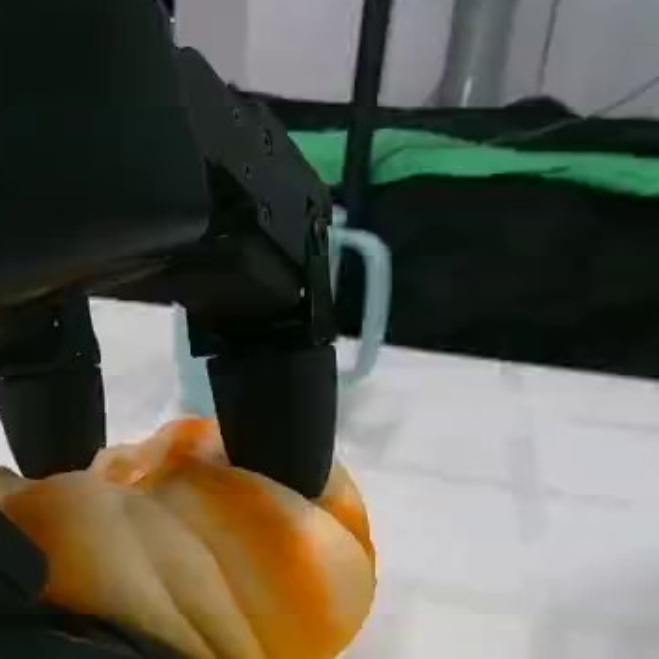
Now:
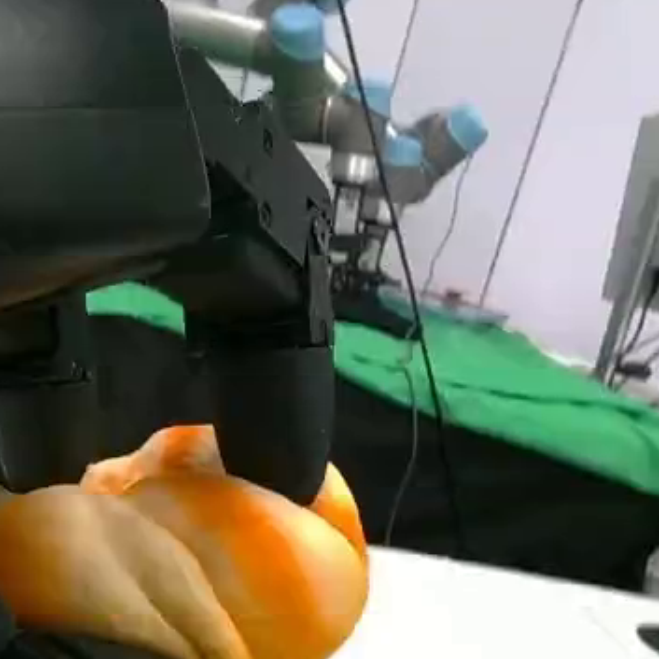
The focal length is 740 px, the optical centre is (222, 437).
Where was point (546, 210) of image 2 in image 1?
out of view
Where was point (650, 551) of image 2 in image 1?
out of view
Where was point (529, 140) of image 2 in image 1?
out of view
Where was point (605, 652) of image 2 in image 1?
out of view
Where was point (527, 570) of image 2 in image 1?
out of view
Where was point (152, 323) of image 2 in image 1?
[552, 179]
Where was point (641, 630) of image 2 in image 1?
out of view
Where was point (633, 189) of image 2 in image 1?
out of view
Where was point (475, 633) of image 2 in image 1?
out of view
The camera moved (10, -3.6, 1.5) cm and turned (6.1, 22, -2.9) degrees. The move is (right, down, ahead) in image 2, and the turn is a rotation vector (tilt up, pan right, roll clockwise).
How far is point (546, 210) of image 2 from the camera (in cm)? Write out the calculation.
In image 1: out of view, so can't triangulate
Estimated depth ≈ 187.2 cm
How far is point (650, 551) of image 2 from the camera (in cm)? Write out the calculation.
In image 1: out of view, so can't triangulate
Estimated depth ≈ 72.6 cm
